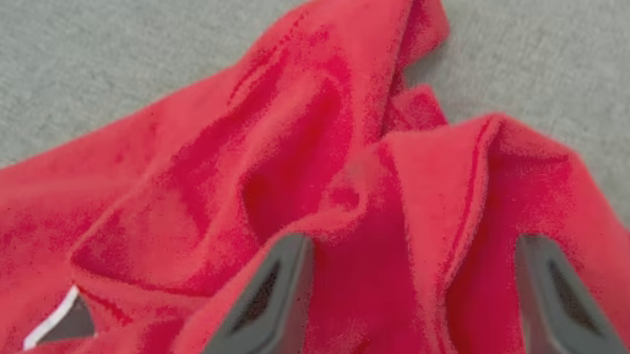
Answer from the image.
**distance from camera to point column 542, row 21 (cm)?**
~20.1 cm

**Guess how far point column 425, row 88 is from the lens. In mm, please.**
~169 mm

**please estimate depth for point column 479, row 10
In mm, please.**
~208 mm

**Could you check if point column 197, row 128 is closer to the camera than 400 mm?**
yes

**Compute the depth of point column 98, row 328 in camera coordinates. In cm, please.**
~14.9 cm

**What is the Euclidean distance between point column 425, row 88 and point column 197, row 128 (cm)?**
~6.5 cm

